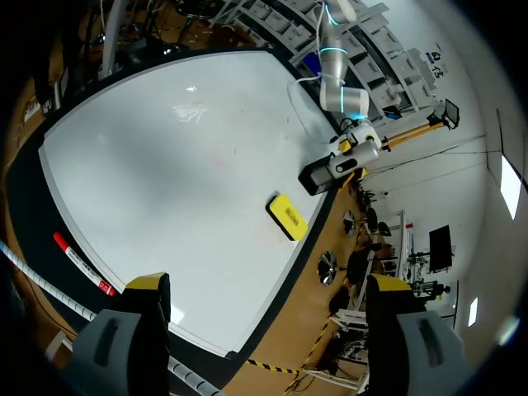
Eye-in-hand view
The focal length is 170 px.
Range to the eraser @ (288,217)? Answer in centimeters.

37.5 centimeters

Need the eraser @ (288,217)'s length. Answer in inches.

4.6 inches

